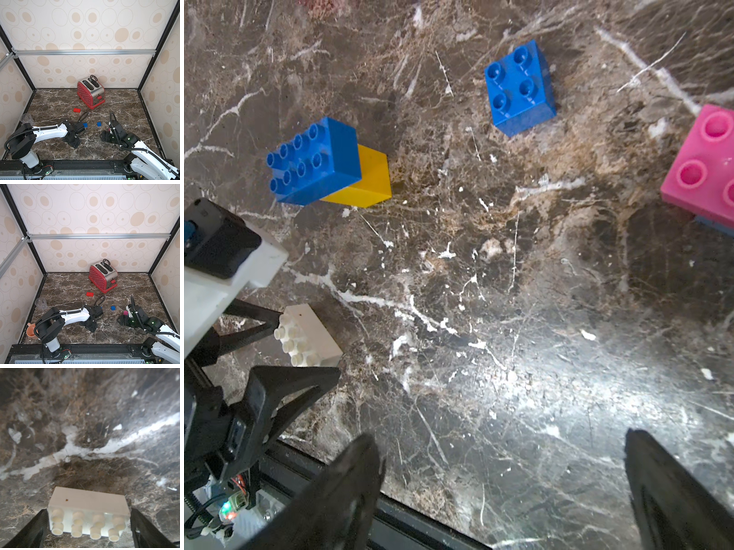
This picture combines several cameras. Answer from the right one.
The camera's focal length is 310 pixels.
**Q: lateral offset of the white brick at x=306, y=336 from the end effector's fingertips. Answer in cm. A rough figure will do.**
17 cm to the left

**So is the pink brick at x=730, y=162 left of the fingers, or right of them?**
right

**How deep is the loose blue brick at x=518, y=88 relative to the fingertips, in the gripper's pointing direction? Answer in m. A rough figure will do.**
~0.12 m

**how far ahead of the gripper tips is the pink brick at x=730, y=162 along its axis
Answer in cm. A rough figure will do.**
~5 cm

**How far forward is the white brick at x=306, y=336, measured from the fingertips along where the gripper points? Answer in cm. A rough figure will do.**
~15 cm

